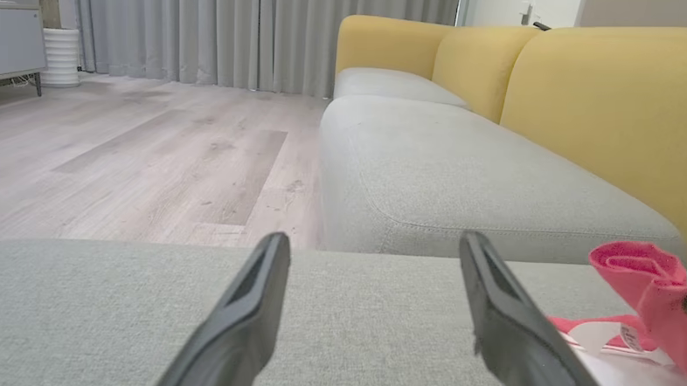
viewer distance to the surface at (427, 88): 2.04 m
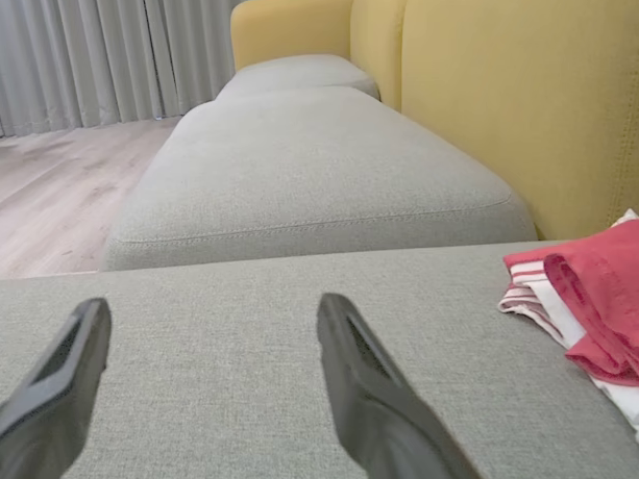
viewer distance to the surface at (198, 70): 3.51 m
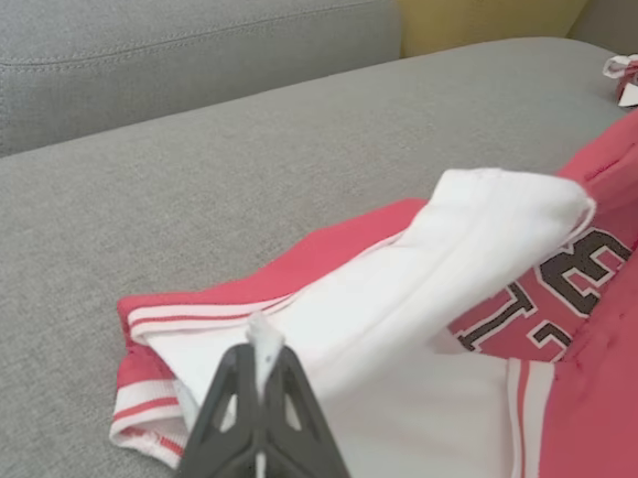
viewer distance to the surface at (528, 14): 0.78 m
